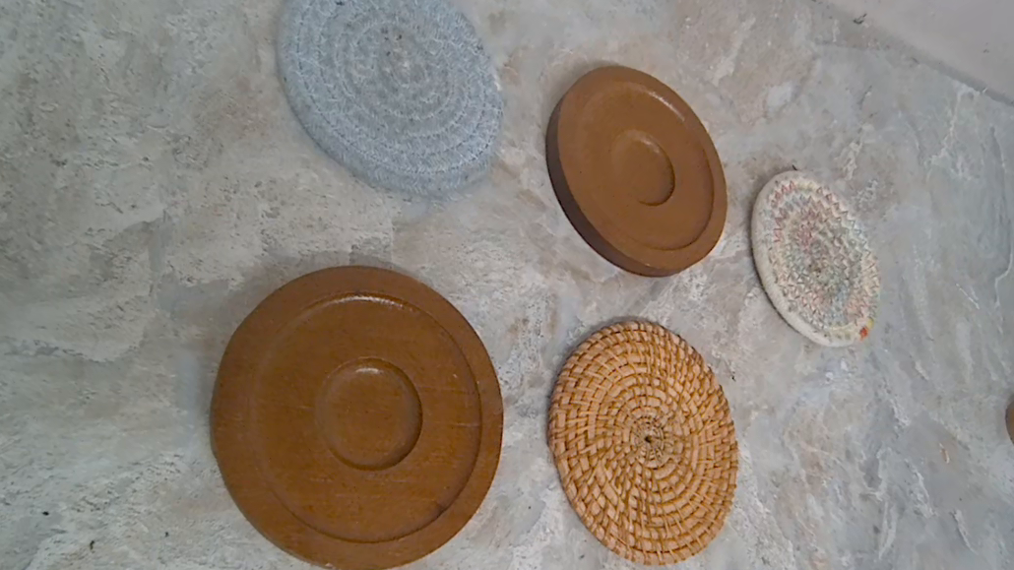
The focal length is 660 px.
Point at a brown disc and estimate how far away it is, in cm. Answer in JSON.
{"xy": [355, 415], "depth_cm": 25.3}
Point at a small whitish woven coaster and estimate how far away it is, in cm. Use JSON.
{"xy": [815, 260], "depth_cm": 40.2}
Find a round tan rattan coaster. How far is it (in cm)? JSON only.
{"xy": [644, 444], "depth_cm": 31.3}
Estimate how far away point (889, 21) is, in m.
0.549
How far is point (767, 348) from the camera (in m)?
0.372
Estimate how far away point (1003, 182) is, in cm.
55.1
